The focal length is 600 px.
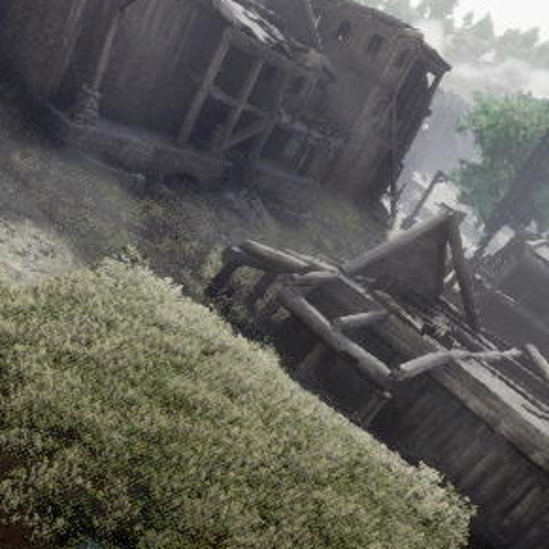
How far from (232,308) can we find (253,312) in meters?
1.01

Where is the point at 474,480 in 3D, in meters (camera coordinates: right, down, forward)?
(5.55, 5.83, 16.75)

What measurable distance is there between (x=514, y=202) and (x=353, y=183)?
40.3 feet

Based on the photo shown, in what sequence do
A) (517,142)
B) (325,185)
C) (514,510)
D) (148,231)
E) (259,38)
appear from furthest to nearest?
(517,142)
(325,185)
(259,38)
(148,231)
(514,510)

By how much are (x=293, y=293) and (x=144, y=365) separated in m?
10.4

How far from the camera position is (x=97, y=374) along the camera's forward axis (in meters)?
7.85

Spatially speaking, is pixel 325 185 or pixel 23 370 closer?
pixel 23 370

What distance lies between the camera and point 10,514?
5839mm

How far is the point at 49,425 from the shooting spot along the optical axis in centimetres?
683

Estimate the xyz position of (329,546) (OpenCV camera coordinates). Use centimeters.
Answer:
(71, 354, 745)

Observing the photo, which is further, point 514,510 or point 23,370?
point 514,510

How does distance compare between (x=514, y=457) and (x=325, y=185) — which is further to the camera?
(x=325, y=185)

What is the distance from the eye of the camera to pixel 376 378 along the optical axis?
16371mm

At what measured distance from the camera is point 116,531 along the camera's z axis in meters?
6.19

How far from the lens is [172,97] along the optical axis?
27.8 metres

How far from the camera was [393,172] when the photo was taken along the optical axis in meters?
44.3

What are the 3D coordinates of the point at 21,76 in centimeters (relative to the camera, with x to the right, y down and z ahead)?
(-977, -736, 2391)

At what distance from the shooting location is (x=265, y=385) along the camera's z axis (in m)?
9.69

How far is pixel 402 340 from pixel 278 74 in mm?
18252

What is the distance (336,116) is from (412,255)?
17.0m

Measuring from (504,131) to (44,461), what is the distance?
43061 millimetres

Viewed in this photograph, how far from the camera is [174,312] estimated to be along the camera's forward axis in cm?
1017

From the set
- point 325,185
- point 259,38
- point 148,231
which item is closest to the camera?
point 148,231
